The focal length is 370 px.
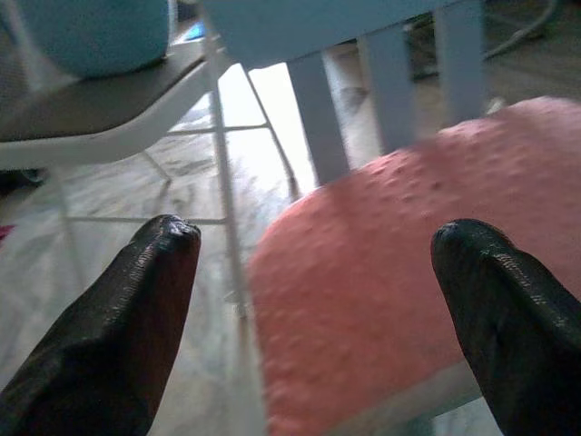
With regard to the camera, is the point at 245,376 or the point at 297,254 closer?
the point at 297,254

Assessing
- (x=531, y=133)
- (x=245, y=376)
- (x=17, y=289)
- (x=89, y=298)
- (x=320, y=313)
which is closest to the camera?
(x=89, y=298)

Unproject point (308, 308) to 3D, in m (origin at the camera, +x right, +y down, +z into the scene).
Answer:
(0.011, 0.065, 0.272)

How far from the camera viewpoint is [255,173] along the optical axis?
3.203ft

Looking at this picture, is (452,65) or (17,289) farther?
(17,289)

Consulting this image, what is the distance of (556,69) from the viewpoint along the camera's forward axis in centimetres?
96.6

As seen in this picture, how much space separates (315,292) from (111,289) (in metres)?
0.220

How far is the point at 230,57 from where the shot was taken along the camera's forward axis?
1.155 ft

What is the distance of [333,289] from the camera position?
10.69 inches

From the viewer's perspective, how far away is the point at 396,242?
11.05 inches

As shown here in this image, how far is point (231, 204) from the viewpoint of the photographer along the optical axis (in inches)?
25.09

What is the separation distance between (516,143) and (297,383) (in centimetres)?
27.7

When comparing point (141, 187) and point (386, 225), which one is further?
point (141, 187)

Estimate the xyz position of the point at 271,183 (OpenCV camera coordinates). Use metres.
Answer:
(-0.054, -0.091, 0.936)

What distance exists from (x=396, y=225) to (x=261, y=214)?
60.0 cm

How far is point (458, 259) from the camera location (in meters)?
0.086

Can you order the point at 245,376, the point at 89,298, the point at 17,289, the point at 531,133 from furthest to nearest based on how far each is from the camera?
the point at 17,289, the point at 245,376, the point at 531,133, the point at 89,298

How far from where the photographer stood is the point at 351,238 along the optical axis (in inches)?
11.54

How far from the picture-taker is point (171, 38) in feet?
2.023

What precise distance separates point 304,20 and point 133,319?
1.157 feet

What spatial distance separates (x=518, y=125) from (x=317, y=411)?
0.312m

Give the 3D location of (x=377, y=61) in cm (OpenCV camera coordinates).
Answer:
(8.8, -16.6, 38.5)

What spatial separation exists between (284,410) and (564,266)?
0.697 ft
